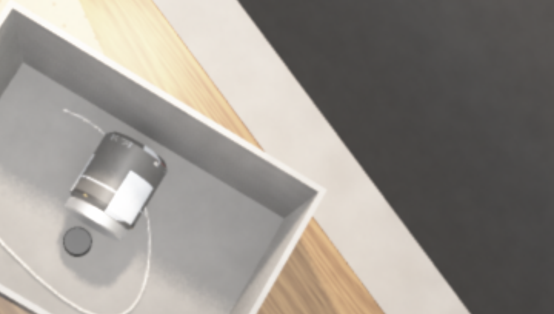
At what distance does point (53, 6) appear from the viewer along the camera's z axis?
1.433 m

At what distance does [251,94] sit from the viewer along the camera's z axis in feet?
6.885

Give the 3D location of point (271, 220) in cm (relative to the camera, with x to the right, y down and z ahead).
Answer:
(-0.7, 7.8, 142.6)

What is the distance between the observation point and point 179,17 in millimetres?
2102

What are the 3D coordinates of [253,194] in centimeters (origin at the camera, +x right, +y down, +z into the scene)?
(-2.9, 4.5, 139.9)

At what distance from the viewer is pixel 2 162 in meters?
1.386

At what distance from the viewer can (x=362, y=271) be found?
2.073 metres

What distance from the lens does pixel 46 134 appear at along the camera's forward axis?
1400 mm

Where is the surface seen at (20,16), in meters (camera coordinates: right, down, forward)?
(-0.266, -0.146, 1.215)

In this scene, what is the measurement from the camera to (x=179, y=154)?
1.416 meters

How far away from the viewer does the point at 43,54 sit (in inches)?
51.85

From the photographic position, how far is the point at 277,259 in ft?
4.015
